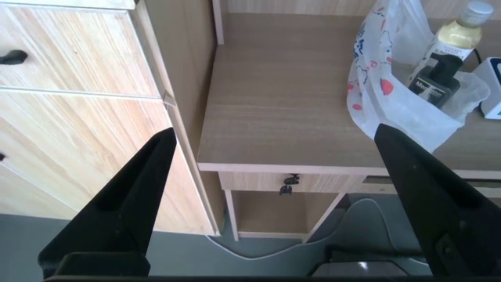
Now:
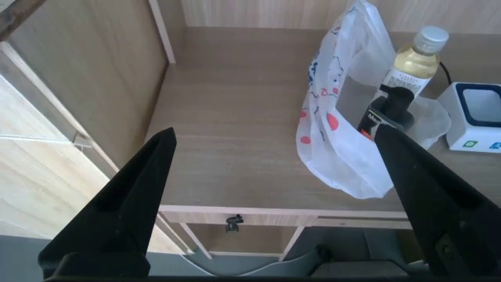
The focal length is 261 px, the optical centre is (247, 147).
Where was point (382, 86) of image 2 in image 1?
[433, 55]
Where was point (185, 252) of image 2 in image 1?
[214, 233]
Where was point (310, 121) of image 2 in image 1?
[360, 90]
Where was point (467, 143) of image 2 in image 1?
out of view
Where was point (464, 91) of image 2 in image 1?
[498, 65]
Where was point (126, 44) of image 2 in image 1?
[195, 19]
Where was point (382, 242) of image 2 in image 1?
[401, 225]
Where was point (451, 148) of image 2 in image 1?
[486, 116]
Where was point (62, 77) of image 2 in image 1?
[164, 38]
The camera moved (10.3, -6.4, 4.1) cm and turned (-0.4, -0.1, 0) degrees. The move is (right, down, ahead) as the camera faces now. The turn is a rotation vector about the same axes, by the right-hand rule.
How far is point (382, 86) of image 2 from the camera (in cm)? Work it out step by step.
Same point in image 1: (433, 55)
Lens distortion: small
Corrected for the turn = (433, 55) rotated by (0.4, 0.1, 0) degrees = (434, 53)
Parallax in x = 434 - 382 = 52 px
Pixels from centre = 434 - 247 = 187 px
Depth = (focal length * move right - pixels from centre * move ahead) / parallax = (261 * 10.3 - 187 * 4.1) / 52 = (2688.3 - 766.7) / 52 = 1921.6 / 52 = 37.0 cm
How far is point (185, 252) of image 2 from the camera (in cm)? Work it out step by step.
Same point in image 1: (214, 233)
Lens distortion: small
Corrected for the turn = (214, 233) rotated by (0.4, 0.1, 0) degrees = (215, 231)
Parallax in x = 215 - 185 = 30 px
Pixels from centre = 215 - 247 = -32 px
Depth = (focal length * move right - pixels from centre * move ahead) / parallax = (261 * 10.3 - (-32) * 4.1) / 30 = (2688.3 - (-131.2)) / 30 = 2819.5 / 30 = 94.0 cm
